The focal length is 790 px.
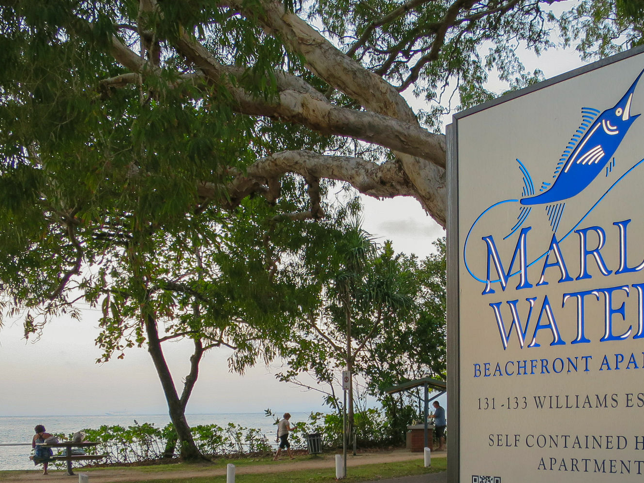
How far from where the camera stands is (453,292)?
157 inches

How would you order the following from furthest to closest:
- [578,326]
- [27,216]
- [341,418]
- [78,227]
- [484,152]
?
[341,418]
[78,227]
[27,216]
[484,152]
[578,326]

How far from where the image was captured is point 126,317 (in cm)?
2542

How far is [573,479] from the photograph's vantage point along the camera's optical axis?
3328mm

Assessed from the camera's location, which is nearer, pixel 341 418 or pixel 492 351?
pixel 492 351

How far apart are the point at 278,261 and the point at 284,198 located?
4.49 feet

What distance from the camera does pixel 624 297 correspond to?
10.6 ft

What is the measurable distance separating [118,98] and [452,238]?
260 inches

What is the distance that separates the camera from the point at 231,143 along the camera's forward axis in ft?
35.3

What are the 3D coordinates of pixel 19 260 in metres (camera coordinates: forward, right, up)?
(17.60, -6.58, -0.42)

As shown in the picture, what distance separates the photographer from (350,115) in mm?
9401

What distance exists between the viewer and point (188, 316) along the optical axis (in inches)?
981

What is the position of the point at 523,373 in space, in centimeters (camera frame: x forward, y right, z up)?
(358, 93, -61)

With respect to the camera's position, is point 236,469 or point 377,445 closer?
point 236,469

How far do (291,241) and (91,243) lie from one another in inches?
261

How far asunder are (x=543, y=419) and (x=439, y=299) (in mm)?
31839

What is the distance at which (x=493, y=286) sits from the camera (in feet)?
12.4

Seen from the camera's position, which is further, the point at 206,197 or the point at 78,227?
the point at 78,227

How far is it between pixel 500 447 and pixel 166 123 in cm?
490

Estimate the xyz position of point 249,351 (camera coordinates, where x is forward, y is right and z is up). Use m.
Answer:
(25.14, -2.28, -3.50)

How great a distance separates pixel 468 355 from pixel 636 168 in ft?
3.97

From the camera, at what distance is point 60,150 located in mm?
8554

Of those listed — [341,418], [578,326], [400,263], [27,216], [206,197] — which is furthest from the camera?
[400,263]
